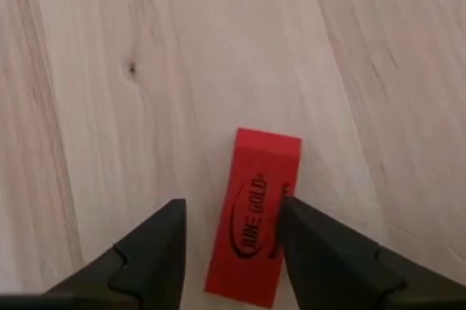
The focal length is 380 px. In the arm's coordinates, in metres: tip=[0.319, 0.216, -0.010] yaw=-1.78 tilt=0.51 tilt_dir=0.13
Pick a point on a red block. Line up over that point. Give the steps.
Red block: at (247, 252)
Spot straight below the gripper: (240, 215)
Offset right in the image ≈ 0.002 m
Offset up in the image ≈ -0.010 m
Image right, in the arm's axes = (cos(yaw), sin(yaw)) = (cos(-1.78), sin(-1.78)) = (-0.208, -0.978)
Image up, in the arm's axes = (-sin(yaw), cos(yaw)) = (0.978, -0.208)
Move = offset right × image right + offset up × image up = 0.002 × (-0.208, -0.978) + (-0.010) × (0.978, -0.208) = (-0.010, 0.000) m
Target = tip + move = (0.319, 0.216) + (-0.010, 0.000) = (0.309, 0.216) m
Length of the move = √((-0.010)² + 0.000²) = 0.010 m
Lined up already (within 0.02 m)? 0.010 < 0.02, so yes
